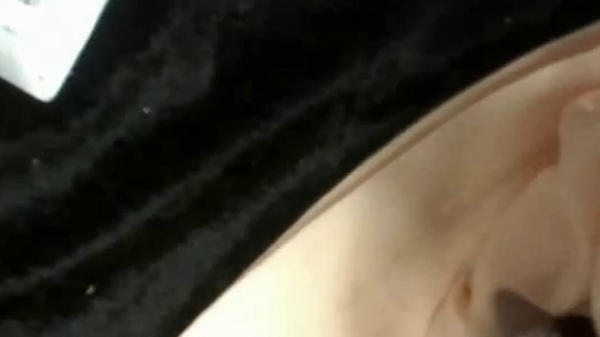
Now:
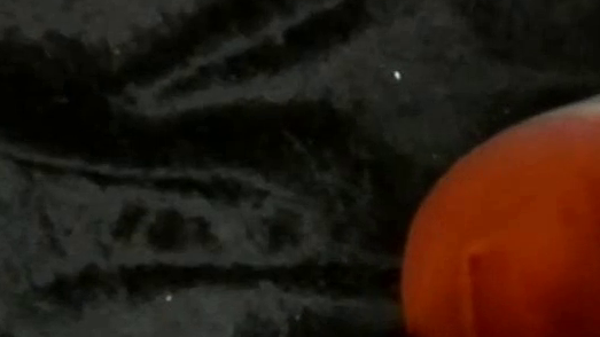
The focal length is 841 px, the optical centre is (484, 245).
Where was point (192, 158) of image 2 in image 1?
out of view
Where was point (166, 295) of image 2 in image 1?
out of view
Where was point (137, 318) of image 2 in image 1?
out of view
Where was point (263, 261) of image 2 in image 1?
out of view
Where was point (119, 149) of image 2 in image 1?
out of view
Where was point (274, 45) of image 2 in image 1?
out of view
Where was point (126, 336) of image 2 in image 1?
out of view
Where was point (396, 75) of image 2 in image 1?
out of view
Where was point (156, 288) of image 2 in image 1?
out of view
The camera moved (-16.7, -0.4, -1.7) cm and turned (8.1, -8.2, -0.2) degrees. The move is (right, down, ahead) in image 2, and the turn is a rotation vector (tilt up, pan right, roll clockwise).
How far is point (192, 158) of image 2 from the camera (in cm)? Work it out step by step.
Same point in image 1: out of view, so can't triangulate
Estimated depth ≈ 19.8 cm
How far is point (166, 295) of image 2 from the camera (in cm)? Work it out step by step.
Same point in image 1: out of view, so can't triangulate
Estimated depth ≈ 21.1 cm
